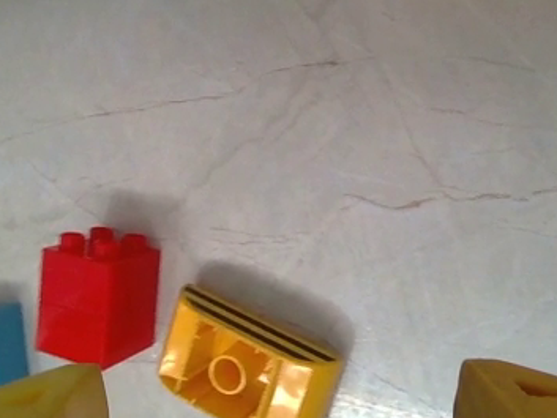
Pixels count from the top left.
As seen from the camera, a string stretched from the red lego at 98,295 to the gripper would run in which direction, right or left?
right
Which side should I shove the red lego at 98,295 from, left or right, so it slides out of the frame across the more distant side edge?
left
If the items were numbered upward starting from the bottom of the picture, which of the red lego at 98,295 or the upturned yellow lego at 245,366 gets the larger number?
the red lego
In a coordinate system for this image where y increases upward, would the upturned yellow lego at 245,366 get a lower y value than the red lego at 98,295?
yes
